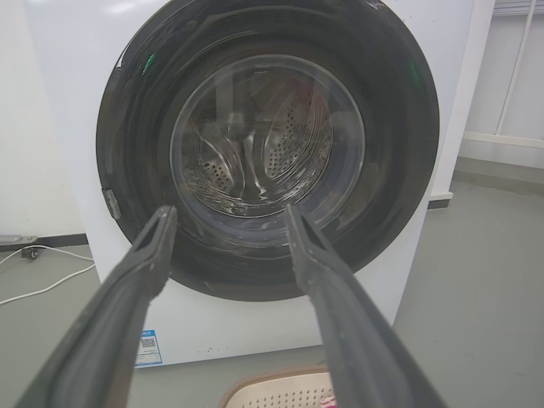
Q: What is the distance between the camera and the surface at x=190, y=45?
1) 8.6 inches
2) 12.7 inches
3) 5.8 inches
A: 2
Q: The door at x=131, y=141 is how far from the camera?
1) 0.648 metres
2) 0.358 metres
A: 2
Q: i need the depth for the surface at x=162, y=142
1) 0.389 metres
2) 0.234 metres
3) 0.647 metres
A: 1
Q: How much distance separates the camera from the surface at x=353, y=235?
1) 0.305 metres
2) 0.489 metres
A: 2
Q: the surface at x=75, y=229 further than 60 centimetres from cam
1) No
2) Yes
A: 2
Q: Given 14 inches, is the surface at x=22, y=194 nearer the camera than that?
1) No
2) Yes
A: 1
